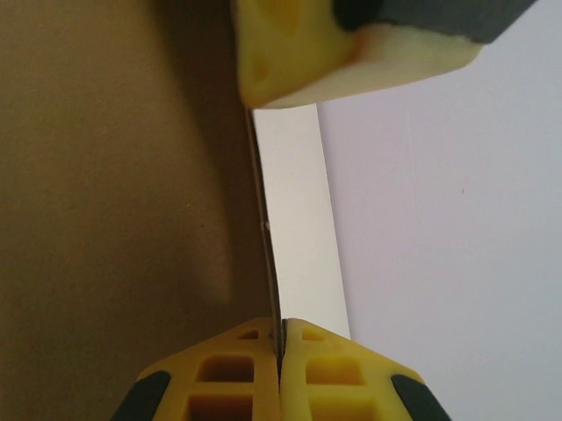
Measured from the camera, is pixel x=28, y=227 farther than pixel x=508, y=377?
A: No
B: Yes
A: No
Measured from the camera, is pixel x=14, y=212 farther than pixel x=402, y=331?
A: No
B: Yes
A: No
Measured from the camera, is pixel x=458, y=81 farther than pixel x=79, y=184?
A: No
B: Yes
B: Yes
